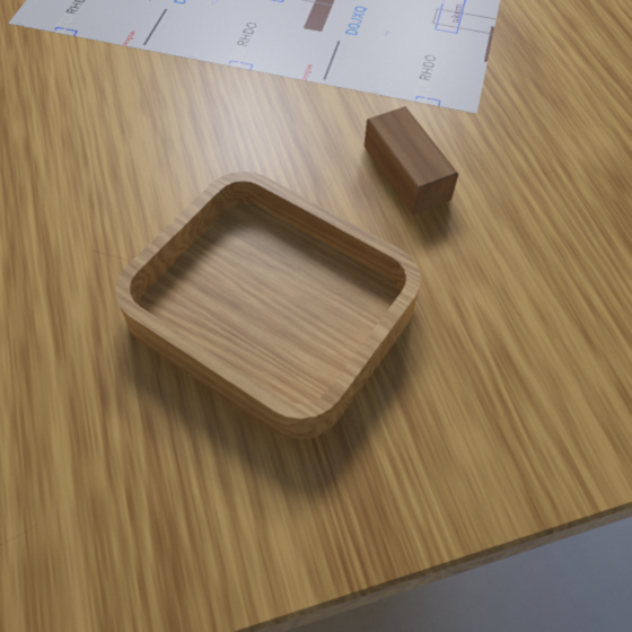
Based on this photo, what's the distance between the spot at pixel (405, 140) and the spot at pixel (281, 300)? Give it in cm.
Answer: about 11 cm
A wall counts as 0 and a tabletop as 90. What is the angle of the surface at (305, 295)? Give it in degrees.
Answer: about 90°
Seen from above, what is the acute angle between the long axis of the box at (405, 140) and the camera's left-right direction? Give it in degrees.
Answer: about 64°
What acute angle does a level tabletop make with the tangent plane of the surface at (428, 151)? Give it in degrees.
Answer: about 0°
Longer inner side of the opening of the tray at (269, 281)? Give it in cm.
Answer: about 10 cm
